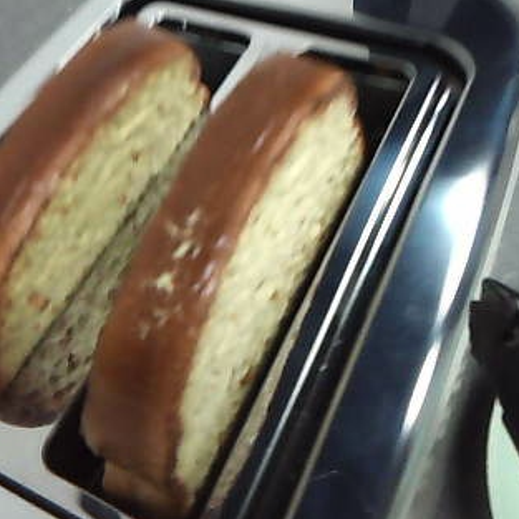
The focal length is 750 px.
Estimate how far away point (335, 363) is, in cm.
16.9
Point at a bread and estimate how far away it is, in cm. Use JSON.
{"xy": [231, 244], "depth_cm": 14.2}
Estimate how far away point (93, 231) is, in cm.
18.9
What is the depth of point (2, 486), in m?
0.164
